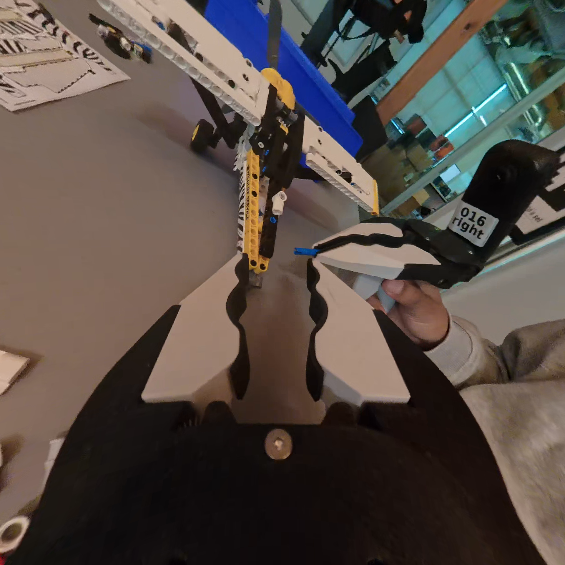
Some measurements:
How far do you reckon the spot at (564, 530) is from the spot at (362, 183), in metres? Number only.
0.303
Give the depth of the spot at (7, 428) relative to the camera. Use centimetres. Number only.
8.9
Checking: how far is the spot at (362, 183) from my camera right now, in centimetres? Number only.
26.2
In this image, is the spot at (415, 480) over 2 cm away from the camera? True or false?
true
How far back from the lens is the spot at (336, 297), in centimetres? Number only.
10.0
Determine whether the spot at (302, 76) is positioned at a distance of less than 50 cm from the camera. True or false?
true
